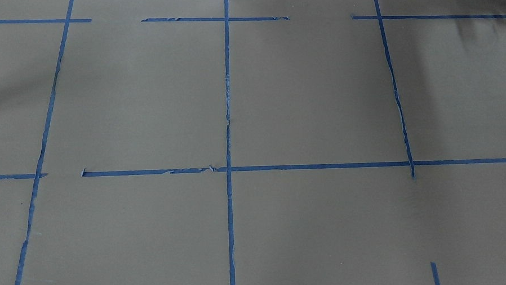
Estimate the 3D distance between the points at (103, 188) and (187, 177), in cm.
17.3
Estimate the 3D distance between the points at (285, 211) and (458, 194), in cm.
37.8
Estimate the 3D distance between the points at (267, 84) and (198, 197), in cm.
31.0
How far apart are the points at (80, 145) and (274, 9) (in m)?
0.577
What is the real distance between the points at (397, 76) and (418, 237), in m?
0.384
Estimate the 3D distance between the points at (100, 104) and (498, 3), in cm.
107.4
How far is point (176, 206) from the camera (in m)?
0.800
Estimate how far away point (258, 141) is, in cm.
86.3
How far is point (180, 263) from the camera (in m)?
0.752
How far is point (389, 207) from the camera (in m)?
0.816
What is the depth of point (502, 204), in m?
0.830
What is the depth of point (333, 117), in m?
0.897
